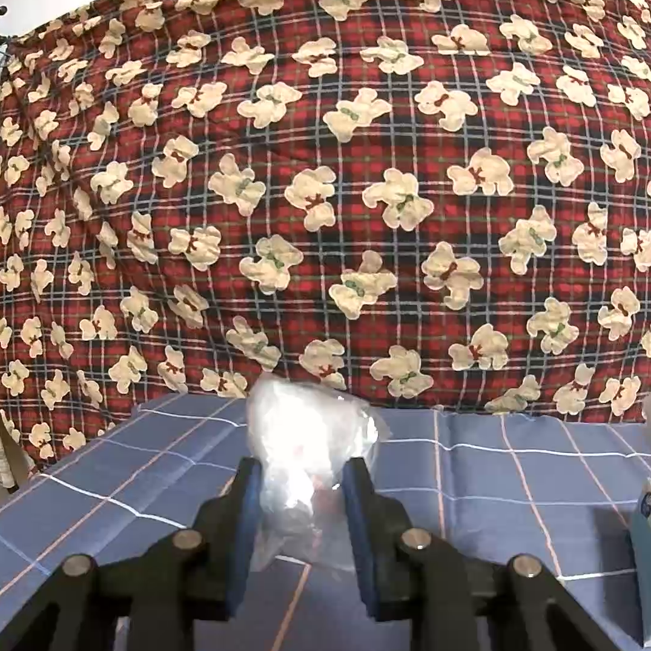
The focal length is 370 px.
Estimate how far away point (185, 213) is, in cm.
42.5
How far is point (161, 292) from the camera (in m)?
0.489
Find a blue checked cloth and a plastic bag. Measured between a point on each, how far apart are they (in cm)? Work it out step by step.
Blue checked cloth: at (546, 487), depth ≈ 27.9 cm
Plastic bag: at (304, 430), depth ≈ 12.2 cm
Difference in the image plane ≈ 24.2 cm
Depth difference = 27.9 - 12.2 = 15.7 cm
Total distance = sqrt(difference in the image plane^2 + depth difference^2) = sqrt(24.2^2 + 15.7^2) = 28.8 cm
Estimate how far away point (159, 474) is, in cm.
32.1
